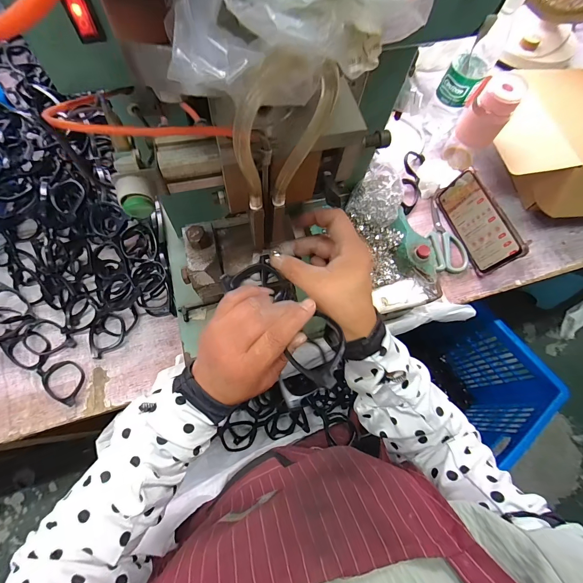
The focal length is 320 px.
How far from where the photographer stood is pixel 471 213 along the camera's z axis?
0.531 m

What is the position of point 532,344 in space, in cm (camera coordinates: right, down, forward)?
(102.0, 22.3, 136.2)

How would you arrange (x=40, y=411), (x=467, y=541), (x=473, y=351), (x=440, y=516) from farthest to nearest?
(x=473, y=351) → (x=40, y=411) → (x=440, y=516) → (x=467, y=541)

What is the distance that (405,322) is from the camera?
0.495m

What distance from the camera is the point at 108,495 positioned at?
0.257m

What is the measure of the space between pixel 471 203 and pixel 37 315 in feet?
2.276

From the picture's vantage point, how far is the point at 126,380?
0.432m

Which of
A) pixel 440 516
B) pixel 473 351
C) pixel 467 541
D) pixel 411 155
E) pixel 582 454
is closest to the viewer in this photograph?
pixel 467 541

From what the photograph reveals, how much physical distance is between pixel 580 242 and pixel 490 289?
213 millimetres

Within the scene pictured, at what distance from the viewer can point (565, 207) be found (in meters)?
0.552

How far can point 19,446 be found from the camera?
67.6 centimetres

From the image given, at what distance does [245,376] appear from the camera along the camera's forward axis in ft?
0.802

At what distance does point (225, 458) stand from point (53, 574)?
285 mm

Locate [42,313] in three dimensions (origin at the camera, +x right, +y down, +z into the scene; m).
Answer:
(-0.363, 0.031, 0.451)

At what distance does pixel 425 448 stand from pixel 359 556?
0.133 meters

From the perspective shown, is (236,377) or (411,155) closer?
(236,377)

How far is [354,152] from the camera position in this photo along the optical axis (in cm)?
21.0

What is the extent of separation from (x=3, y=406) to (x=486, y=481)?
0.565 meters

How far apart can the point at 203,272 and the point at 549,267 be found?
0.592m

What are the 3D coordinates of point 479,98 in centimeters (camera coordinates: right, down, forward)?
(30.4, -31.2, 51.6)

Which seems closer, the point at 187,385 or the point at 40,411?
the point at 187,385

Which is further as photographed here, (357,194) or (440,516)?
(357,194)

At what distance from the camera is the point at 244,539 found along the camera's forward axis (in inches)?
9.53
